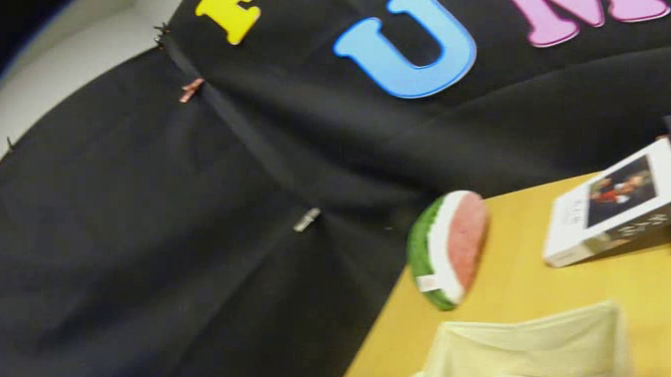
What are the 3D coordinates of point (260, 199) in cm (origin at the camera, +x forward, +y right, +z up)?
(92.5, -21.6, -2.9)

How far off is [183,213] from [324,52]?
577 mm

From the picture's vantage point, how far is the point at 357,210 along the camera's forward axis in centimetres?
94.9

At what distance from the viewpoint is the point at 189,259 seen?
752 mm

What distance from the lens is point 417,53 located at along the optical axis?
68.6cm

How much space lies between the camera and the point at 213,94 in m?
0.978

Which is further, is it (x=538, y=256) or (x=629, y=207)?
(x=538, y=256)

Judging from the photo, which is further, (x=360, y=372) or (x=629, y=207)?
(x=360, y=372)

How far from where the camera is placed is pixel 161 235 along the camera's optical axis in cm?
74.5

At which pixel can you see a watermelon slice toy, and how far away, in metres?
(449, 247), 0.536 metres

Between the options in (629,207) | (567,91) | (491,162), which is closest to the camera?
(629,207)

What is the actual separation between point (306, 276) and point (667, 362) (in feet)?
2.749

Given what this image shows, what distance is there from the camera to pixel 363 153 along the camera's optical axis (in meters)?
0.880

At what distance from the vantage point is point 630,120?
0.482m

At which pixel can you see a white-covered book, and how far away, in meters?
(616, 202), 0.347 meters

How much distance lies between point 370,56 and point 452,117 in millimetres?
264

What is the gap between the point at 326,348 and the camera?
779mm

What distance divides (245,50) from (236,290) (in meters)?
0.773

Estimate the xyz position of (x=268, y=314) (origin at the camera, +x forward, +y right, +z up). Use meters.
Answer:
(0.767, -0.188, -0.349)
